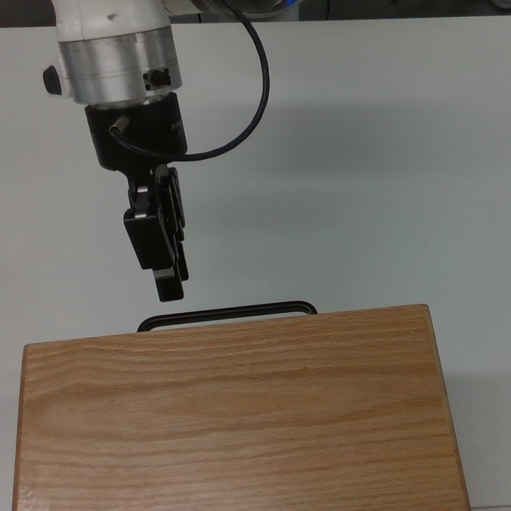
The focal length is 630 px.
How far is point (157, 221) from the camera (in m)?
0.505
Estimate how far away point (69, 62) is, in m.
0.483
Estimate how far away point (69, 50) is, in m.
0.477
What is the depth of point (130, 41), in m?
0.470
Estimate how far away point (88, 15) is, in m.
0.460
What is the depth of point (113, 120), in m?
0.496
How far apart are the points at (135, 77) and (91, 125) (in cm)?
6.2
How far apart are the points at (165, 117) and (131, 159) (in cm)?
4.3
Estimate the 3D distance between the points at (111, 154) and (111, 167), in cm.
1.2
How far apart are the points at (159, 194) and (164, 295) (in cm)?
9.4
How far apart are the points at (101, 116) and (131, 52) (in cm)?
6.1
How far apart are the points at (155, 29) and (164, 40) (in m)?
0.012
